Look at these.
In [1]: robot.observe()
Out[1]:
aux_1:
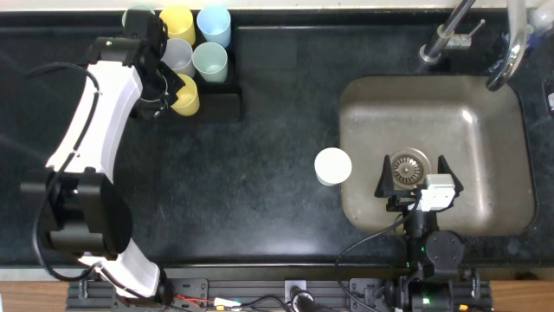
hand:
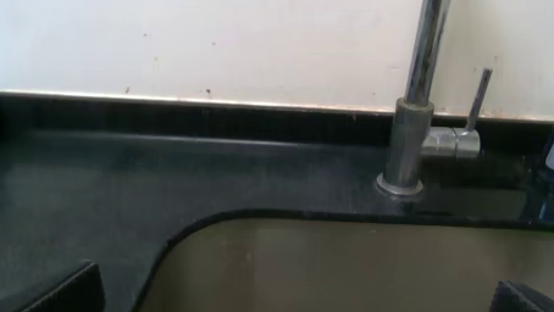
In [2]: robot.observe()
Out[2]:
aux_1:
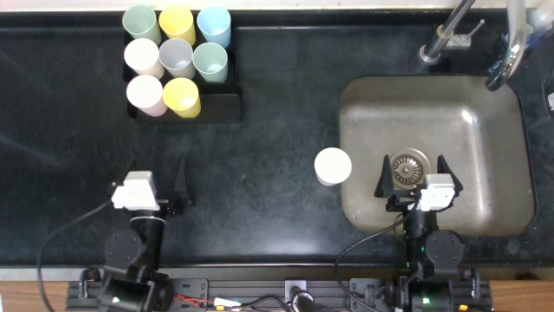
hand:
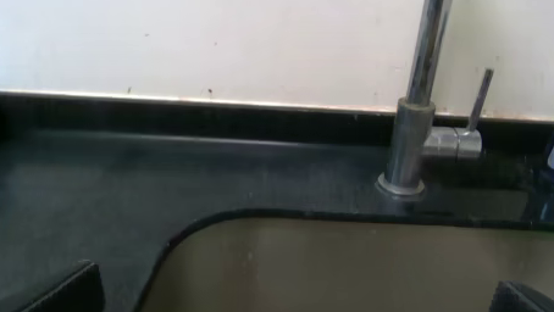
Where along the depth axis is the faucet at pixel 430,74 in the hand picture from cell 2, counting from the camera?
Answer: Its depth is about 33.6 centimeters.
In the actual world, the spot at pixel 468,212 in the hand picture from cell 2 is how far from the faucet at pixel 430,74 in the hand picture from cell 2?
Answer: It's about 12.8 centimeters.
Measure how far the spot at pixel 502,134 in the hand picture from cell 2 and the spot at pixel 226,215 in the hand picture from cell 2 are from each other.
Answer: approx 32.9 centimeters
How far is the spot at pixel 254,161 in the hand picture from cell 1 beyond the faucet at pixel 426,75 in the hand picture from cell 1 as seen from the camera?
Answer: Just about 9.1 centimeters.
